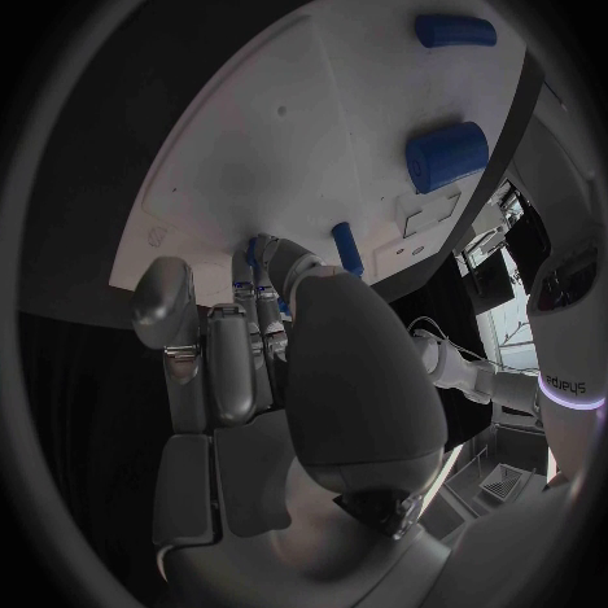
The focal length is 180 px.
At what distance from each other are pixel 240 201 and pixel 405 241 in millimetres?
213

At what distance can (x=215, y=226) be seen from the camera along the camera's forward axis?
9.7 cm

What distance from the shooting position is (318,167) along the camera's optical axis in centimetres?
8.7

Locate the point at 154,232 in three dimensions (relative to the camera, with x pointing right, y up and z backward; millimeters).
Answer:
(-101, 39, -89)

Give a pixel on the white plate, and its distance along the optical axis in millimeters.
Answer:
(256, 139), 63 millimeters

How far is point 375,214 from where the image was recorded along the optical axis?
0.513 ft

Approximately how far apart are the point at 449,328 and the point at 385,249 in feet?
4.891

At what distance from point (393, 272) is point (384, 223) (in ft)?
0.604

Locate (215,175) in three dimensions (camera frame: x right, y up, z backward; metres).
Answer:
(-0.043, 0.050, -0.070)

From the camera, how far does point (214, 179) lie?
0.235 feet

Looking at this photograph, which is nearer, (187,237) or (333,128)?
(333,128)

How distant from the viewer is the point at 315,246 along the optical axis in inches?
6.15

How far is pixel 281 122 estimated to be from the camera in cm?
6.0

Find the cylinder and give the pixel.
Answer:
[447,153]

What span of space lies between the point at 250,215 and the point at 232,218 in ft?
0.037

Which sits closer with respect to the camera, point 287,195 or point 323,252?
point 287,195

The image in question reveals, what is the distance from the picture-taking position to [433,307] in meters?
1.239

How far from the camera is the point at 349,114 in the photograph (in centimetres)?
7.2

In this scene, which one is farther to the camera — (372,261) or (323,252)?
(372,261)
